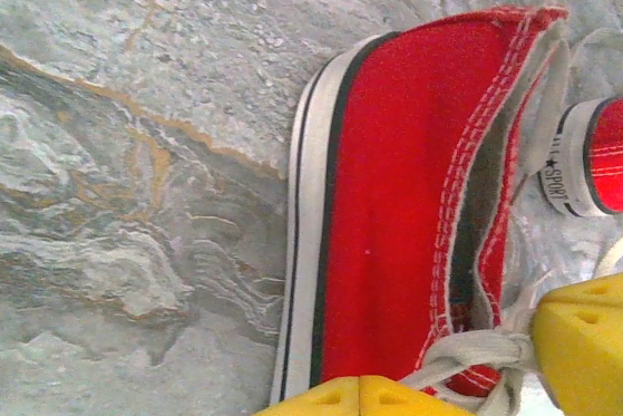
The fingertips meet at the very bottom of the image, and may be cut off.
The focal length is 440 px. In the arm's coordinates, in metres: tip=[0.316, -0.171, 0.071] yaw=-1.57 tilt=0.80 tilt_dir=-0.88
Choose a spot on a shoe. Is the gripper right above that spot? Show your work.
Shoe: pixel (406, 137)
Where the gripper would land: (242, 350)
Error right in the picture ≈ 0.025 m
Error up in the picture ≈ 0.061 m
Picture right, in the arm's axes = (cos(yaw), sin(yaw)) = (cos(-1.57), sin(-1.57)) = (0.001, -1.000)
Picture up, in the arm's axes = (-sin(yaw), cos(yaw)) = (1.000, 0.001)
Move = error right * picture right + error up * picture up = 0.025 * (0.001, -1.000) + 0.061 * (1.000, 0.001) = (0.061, -0.025) m
New position = tip + move = (0.316, -0.171) + (0.061, -0.025) = (0.377, -0.196) m
Distance to move = sqrt(0.061^2 + (-0.025)^2) = 0.066 m
Lined up (within 0.02 m)? 0.066 >= 0.02, so no
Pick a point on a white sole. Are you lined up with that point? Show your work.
White sole: pixel (312, 163)
Where the gripper would land: (242, 350)
Error right in the picture ≈ 0.014 m
Error up in the picture ≈ 0.058 m
Picture right, in the arm's axes = (cos(yaw), sin(yaw)) = (cos(-1.57), sin(-1.57)) = (0.001, -1.000)
Picture up, in the arm's axes = (-sin(yaw), cos(yaw)) = (1.000, 0.001)
Move = error right * picture right + error up * picture up = 0.014 * (0.001, -1.000) + 0.058 * (1.000, 0.001) = (0.058, -0.014) m
New position = tip + move = (0.316, -0.171) + (0.058, -0.014) = (0.374, -0.185) m
Distance to move = sqrt(0.058^2 + (-0.014)^2) = 0.060 m
Lined up (within 0.02 m)? 0.060 >= 0.02, so no
